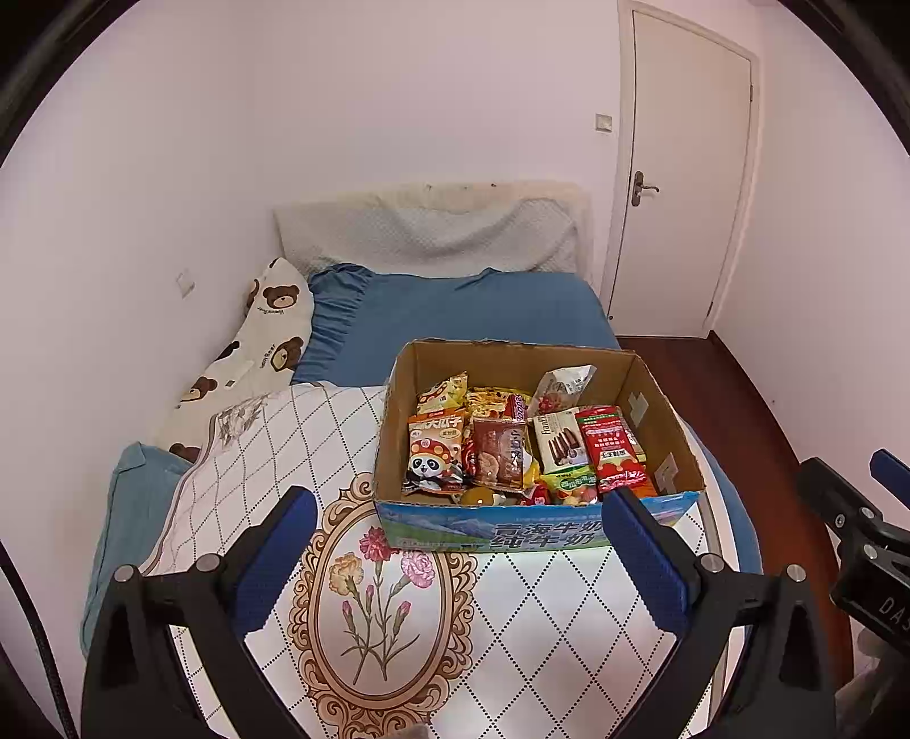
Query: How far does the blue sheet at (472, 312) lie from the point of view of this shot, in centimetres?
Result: 138cm
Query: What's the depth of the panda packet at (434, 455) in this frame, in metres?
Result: 0.41m
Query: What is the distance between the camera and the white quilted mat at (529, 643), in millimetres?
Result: 278mm
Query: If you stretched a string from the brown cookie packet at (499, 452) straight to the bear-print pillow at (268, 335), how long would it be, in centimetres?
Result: 113cm
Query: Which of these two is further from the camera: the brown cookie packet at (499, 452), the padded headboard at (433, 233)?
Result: the padded headboard
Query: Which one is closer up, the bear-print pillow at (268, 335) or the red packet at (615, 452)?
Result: the red packet
